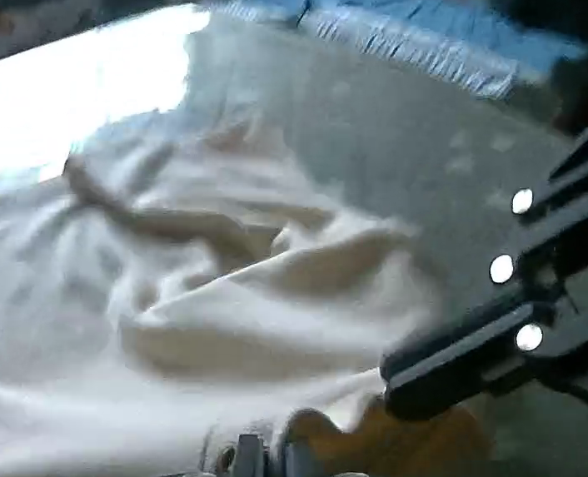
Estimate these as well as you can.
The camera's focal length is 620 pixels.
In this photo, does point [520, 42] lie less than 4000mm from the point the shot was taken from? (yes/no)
yes
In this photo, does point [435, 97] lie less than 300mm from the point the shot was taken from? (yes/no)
no
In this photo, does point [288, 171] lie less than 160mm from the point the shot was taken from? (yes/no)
no
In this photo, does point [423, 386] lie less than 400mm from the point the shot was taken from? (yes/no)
yes
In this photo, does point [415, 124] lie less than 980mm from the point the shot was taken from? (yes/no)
yes
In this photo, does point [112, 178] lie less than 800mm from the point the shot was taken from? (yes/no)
yes
